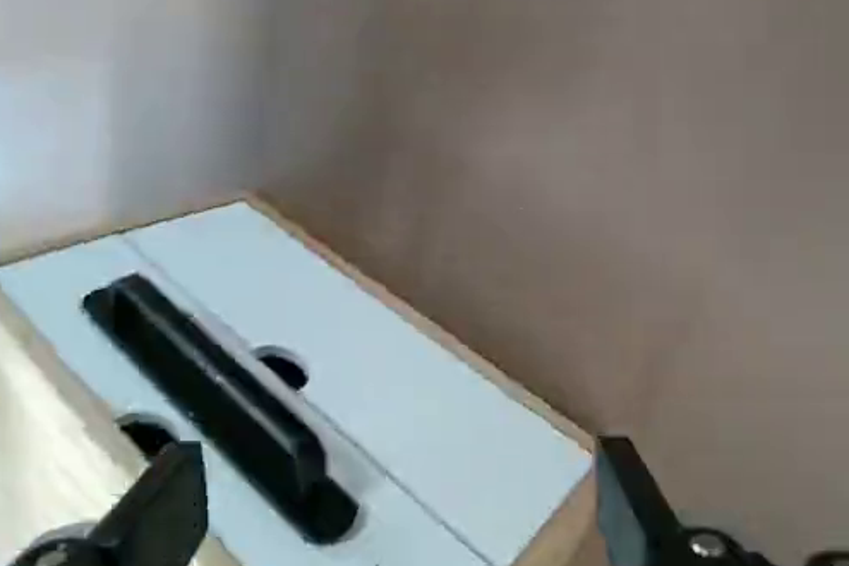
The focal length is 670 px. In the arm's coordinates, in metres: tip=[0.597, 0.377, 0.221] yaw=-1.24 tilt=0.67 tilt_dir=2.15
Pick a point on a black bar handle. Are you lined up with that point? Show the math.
Black bar handle: pixel (247, 422)
Going straight down, the gripper lands at: (700, 227)
Offset right in the picture: about -0.151 m
Offset up in the picture: about -0.085 m
Picture right, in the arm's axes = (cos(yaw), sin(yaw)) = (cos(-1.24), sin(-1.24)) = (0.325, -0.946)
Picture up, in the arm's axes = (-sin(yaw), cos(yaw)) = (0.946, 0.325)
Move = offset right * picture right + offset up * picture up = -0.151 * (0.325, -0.946) + (-0.085) * (0.946, 0.325) = (-0.129, 0.115) m
Target = tip + move = (0.597, 0.377) + (-0.129, 0.115) = (0.468, 0.492) m
Length of the move = sqrt((-0.129)^2 + 0.115^2) = 0.173 m
Lined up (within 0.02 m)? 0.173 >= 0.02, so no
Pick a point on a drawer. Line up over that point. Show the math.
Drawer: pixel (458, 465)
Going straight down, the gripper lands at: (700, 227)
Offset right in the picture: about -0.081 m
Offset up in the picture: about -0.120 m
Picture right, in the arm's axes = (cos(yaw), sin(yaw)) = (cos(-1.24), sin(-1.24)) = (0.325, -0.946)
Picture up, in the arm's axes = (-sin(yaw), cos(yaw)) = (0.946, 0.325)
Move = offset right * picture right + offset up * picture up = -0.081 * (0.325, -0.946) + (-0.120) * (0.946, 0.325) = (-0.140, 0.038) m
Target = tip + move = (0.597, 0.377) + (-0.140, 0.038) = (0.457, 0.415) m
Length of the move = sqrt((-0.140)^2 + 0.038^2) = 0.145 m
Already lined up (within 0.02 m)? 0.145 >= 0.02, so no
